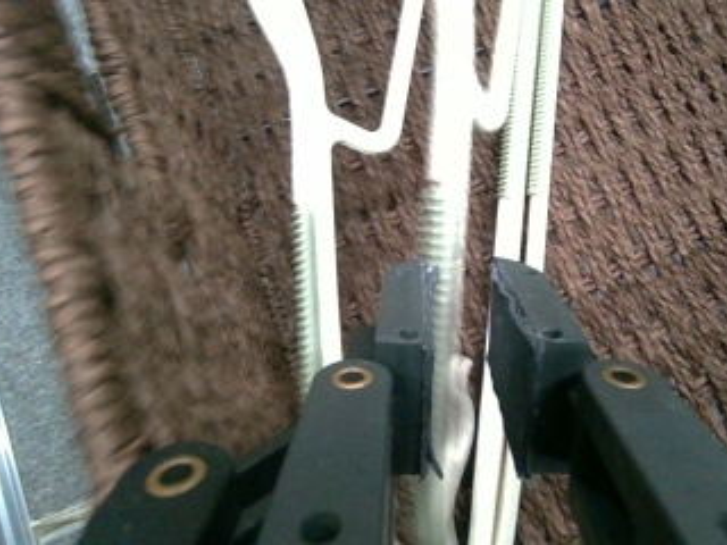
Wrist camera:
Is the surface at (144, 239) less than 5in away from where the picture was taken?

yes

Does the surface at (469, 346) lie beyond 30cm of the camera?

no

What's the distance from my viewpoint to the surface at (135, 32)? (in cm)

approximately 15.9cm

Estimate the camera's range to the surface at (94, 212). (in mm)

approximately 90mm

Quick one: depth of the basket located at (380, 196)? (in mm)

approximately 196mm

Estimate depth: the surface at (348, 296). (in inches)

approximately 7.5in

